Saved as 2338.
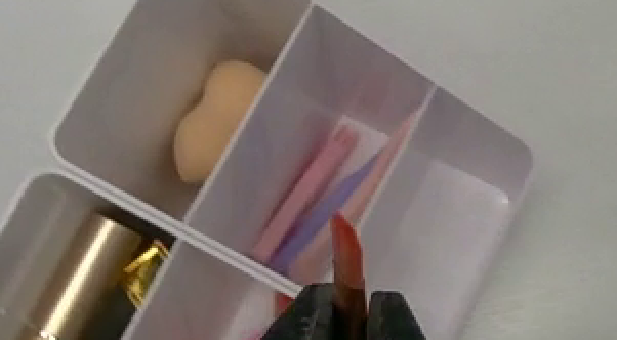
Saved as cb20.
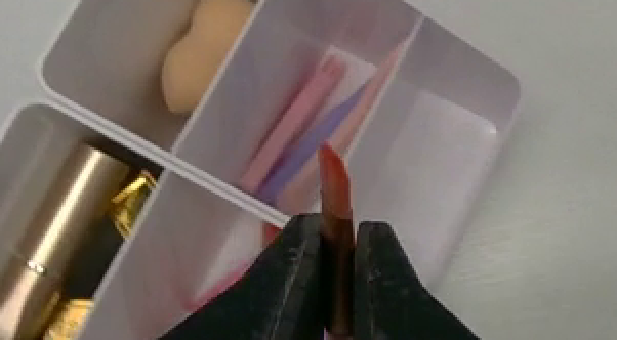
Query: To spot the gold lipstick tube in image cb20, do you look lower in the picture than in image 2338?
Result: no
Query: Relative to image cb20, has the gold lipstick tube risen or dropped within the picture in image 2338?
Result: dropped
